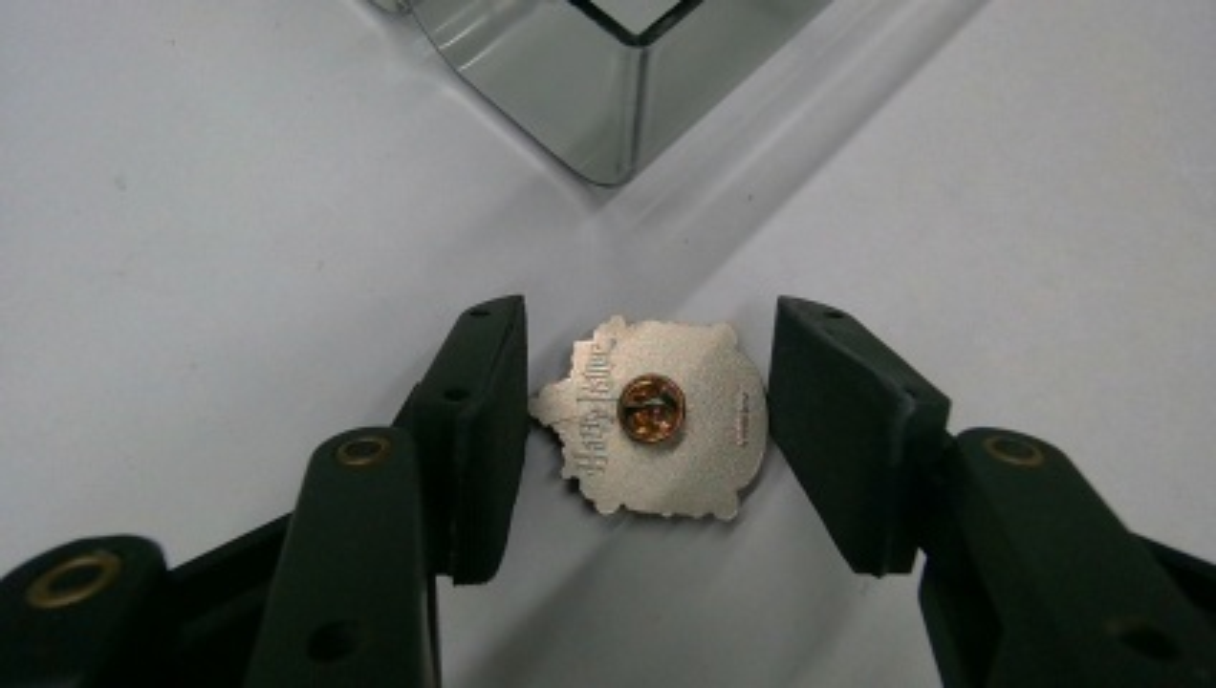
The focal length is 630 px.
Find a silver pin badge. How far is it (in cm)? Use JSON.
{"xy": [655, 411], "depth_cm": 10.5}
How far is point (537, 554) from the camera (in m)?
0.102
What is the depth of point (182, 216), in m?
0.122
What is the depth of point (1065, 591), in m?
0.051
